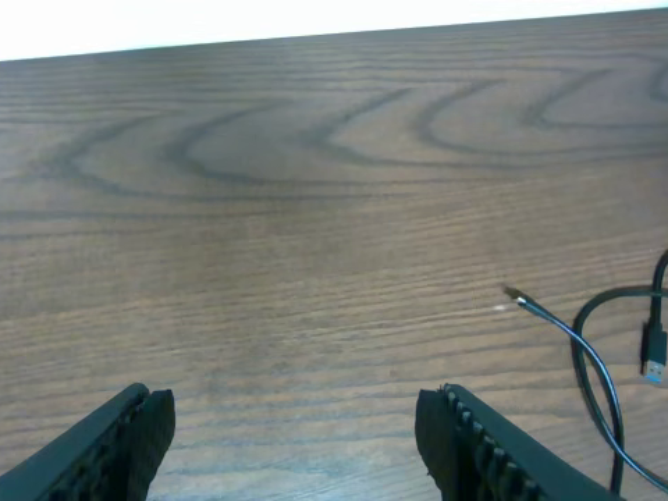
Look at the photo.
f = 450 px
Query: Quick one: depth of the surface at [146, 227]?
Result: roughly 32.3 centimeters
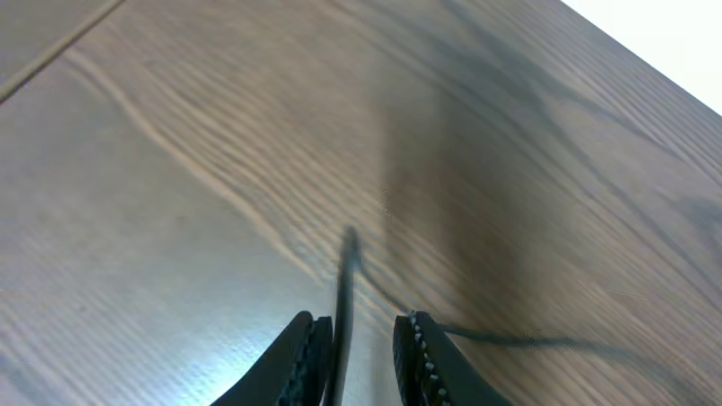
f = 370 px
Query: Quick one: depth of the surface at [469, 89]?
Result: roughly 33.3 centimeters
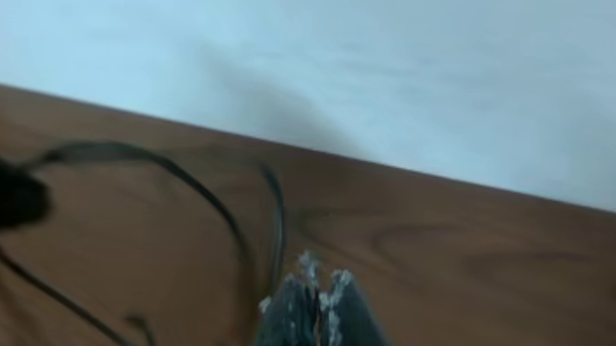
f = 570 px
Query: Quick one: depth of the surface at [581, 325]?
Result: roughly 50.8 centimeters
